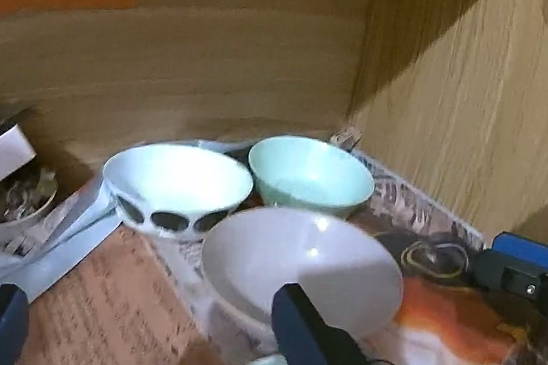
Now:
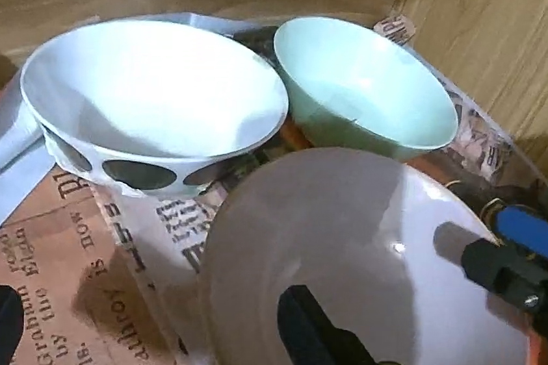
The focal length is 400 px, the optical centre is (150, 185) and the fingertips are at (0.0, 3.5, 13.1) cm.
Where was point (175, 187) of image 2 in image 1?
[188, 232]
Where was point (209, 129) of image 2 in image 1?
[207, 199]
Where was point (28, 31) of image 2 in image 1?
[102, 148]
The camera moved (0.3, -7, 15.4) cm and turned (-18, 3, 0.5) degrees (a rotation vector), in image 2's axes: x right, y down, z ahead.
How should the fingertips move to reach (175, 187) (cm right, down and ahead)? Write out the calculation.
Match in image 1: (188, 232)
Lens distortion: small
Corrected for the turn = (188, 232) rotated by (18, -3, -0.5) degrees = (167, 105)
Disparity in y = 105 - 187 = -82 px
Pixels from centre = 105 - 185 = -80 px
Depth = (focal length * move down - pixels from centre * move ahead) / disparity = (400 * (-7) - (-80) * 15.4) / (-82) = (-2800 - (-1232)) / (-82) = -1568 / (-82) = 19.1 cm
Right of the camera = (x - centre x) * depth / focal length = (175 - 150) * 19.1 / 400 = 1.2 cm
Down from the camera = (y - centre y) * depth / focal length = (187 - 185) * 19.1 / 400 = 0.1 cm
Offset = (right, down, depth) - fingertips = (1.2, 0.1, 19.1) - (0.0, 3.5, 13.1) = (1.2, -3.4, 6.0) cm
Between the fingers? no
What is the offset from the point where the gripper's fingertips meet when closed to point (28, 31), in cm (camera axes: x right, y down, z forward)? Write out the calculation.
Match in image 1: (102, 148)
Lens distortion: too large to triangulate
Depth: about 23.8 cm
Right of the camera: about -7.9 cm
Down from the camera: about -10.0 cm
Offset = (right, down, depth) - fingertips = (-7.9, -10.0, 23.8) - (0.0, 3.5, 13.1) = (-7.9, -13.5, 10.7) cm
Between the fingers? no
